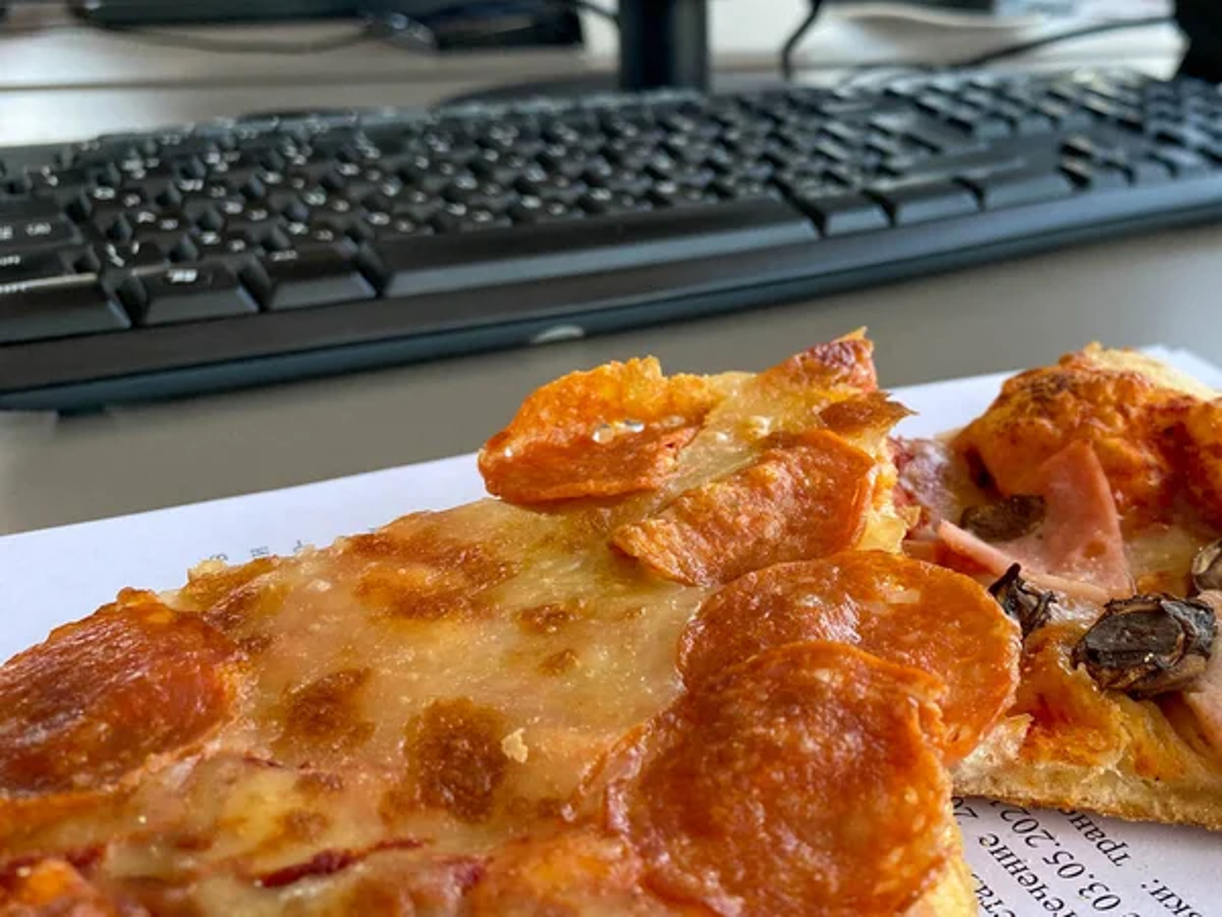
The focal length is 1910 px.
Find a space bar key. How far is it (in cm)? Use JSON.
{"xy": [581, 247], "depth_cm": 40.0}
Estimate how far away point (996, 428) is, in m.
0.36
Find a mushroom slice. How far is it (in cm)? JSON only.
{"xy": [1149, 644], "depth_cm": 30.7}
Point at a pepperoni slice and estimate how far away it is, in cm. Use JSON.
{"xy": [874, 624], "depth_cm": 27.9}
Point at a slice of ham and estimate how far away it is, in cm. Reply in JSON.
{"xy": [1062, 532], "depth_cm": 33.6}
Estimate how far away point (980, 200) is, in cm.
44.0
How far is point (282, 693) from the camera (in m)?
0.27
